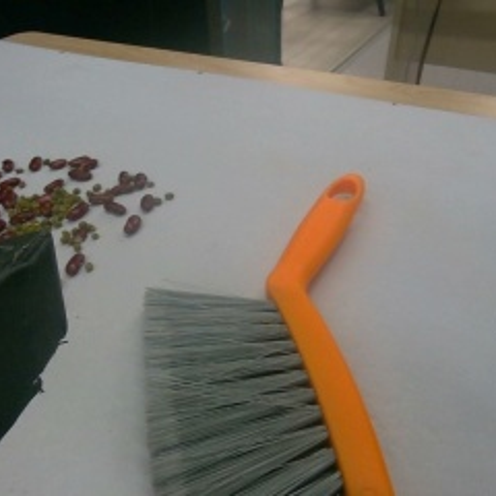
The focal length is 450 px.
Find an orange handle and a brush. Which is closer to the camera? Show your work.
Orange handle: pixel (323, 226), depth ≈ 24.3 cm
Brush: pixel (263, 428), depth ≈ 17.0 cm
Compare the depths: 17.0 < 24.3
Closer: brush
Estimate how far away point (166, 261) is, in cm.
25.0
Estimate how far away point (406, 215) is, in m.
0.27
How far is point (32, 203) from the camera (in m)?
0.30
